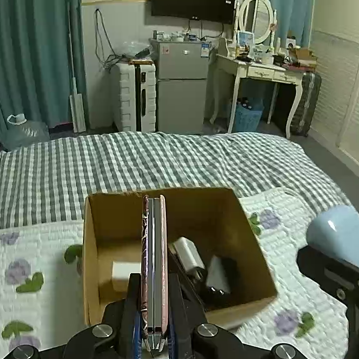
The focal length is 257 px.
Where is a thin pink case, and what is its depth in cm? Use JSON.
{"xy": [153, 265], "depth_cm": 10.2}
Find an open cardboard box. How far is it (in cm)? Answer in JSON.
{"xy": [249, 252], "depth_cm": 33.2}
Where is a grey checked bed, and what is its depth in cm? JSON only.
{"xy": [79, 169], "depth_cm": 51.4}
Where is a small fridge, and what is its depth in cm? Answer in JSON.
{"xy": [183, 86], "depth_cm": 180.7}
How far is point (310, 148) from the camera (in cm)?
208.5
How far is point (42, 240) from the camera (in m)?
0.404
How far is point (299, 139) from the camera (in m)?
2.192
